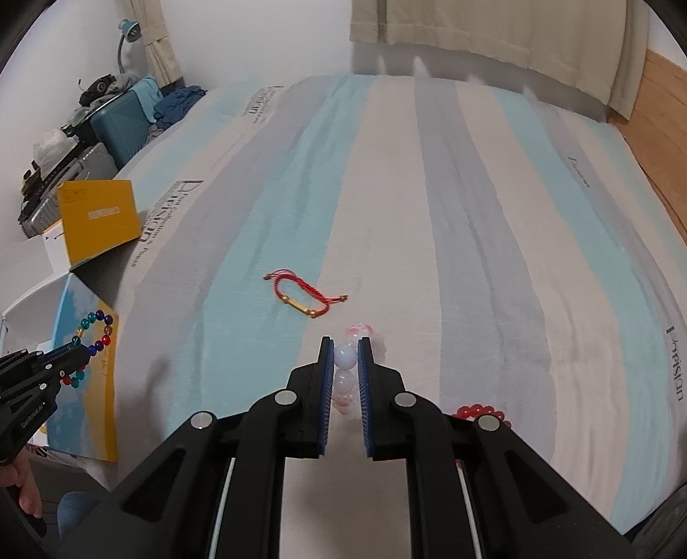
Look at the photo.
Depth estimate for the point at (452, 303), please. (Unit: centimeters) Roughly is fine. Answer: 30 cm.
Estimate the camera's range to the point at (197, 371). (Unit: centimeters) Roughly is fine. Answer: 27 cm.
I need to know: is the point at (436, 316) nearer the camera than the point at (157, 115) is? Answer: Yep.
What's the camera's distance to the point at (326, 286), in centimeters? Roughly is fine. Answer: 33 cm.
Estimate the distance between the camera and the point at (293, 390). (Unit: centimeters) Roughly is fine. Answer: 8 cm.
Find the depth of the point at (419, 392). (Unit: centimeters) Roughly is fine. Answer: 25 cm.
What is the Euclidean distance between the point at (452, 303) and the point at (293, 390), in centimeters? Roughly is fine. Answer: 27 cm.
